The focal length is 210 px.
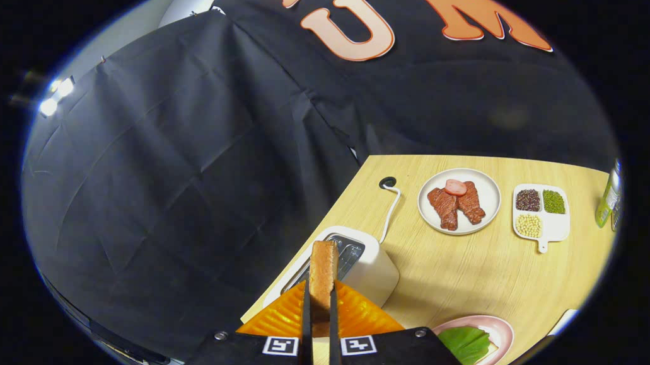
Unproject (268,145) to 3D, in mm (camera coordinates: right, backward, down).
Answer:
(-259, -926, -203)

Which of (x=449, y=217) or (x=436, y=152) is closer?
(x=449, y=217)

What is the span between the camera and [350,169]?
1.101 metres

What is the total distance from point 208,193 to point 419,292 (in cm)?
79.8

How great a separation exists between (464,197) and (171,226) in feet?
3.162

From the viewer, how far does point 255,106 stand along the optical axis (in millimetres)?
879

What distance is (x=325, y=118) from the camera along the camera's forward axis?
0.995 metres

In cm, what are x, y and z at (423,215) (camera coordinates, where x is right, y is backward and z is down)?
(22.8, -43.3, 8.3)

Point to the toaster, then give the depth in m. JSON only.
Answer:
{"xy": [375, 272], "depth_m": 0.258}

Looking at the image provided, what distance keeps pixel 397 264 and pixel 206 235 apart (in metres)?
0.715

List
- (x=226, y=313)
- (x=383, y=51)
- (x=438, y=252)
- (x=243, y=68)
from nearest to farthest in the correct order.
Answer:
(x=438, y=252) < (x=383, y=51) < (x=226, y=313) < (x=243, y=68)

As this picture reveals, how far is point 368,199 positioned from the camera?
613 millimetres

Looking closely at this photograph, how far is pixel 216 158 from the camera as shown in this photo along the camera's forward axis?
761 millimetres

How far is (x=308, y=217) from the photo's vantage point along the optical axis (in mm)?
1047

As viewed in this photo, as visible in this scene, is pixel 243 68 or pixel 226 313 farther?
pixel 243 68

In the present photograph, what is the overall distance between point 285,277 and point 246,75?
0.979m

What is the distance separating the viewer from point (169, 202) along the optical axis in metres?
0.635

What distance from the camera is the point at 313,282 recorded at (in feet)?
0.405
